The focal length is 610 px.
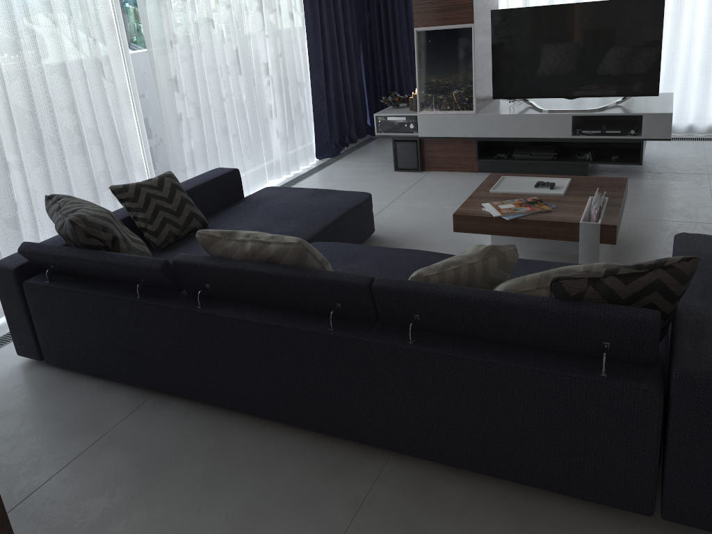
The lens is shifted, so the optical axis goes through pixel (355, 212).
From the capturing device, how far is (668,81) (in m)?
5.61

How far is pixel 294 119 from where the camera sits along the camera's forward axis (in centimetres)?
572

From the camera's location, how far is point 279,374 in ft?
7.01

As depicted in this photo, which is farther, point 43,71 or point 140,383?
point 43,71

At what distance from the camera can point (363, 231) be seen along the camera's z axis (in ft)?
12.4

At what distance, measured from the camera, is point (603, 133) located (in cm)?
458

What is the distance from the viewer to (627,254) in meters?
3.37

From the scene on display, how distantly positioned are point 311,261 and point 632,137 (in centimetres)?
328

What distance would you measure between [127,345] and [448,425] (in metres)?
1.34

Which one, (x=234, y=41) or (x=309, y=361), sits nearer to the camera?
(x=309, y=361)

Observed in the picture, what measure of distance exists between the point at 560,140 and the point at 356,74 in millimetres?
2606

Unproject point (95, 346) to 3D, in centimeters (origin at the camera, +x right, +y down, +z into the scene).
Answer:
(-109, 56, 256)

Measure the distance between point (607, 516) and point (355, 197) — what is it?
241 cm

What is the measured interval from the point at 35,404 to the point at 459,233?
2.49 m

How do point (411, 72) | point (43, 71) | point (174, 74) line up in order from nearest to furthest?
point (43, 71) → point (174, 74) → point (411, 72)

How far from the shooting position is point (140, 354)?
2.45 metres

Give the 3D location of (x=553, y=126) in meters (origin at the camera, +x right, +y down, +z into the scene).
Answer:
(1.52, -0.66, 4.71)

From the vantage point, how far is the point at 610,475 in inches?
66.6

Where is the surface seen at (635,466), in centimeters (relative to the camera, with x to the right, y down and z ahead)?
(75, 68, 165)

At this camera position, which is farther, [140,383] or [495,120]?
[495,120]

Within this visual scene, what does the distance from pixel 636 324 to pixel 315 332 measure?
0.96 m

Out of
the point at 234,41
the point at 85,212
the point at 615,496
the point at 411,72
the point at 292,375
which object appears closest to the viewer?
the point at 615,496

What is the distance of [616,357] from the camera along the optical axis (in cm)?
168
